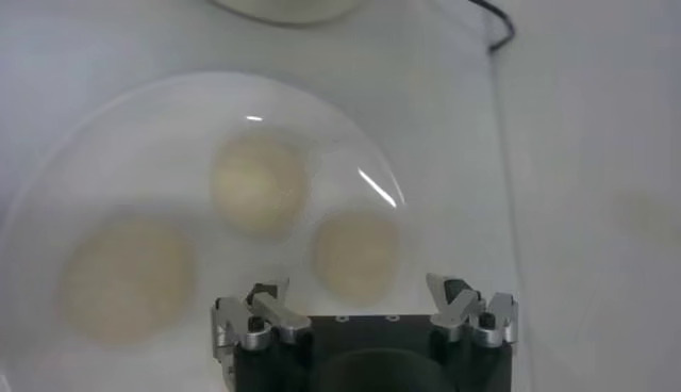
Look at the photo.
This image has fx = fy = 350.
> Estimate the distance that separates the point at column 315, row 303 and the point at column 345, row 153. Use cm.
14
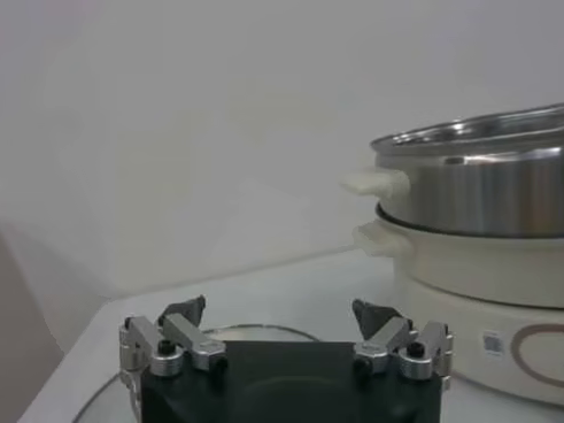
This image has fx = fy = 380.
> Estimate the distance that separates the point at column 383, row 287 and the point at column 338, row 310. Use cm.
8
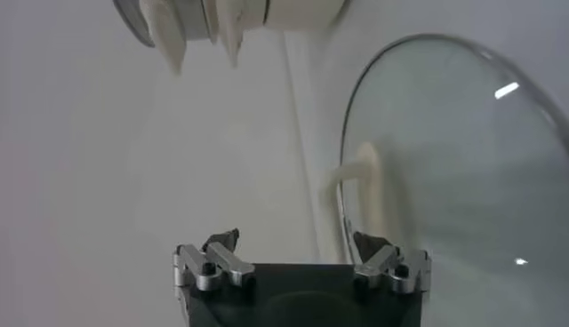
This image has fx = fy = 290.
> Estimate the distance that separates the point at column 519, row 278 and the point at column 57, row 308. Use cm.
65
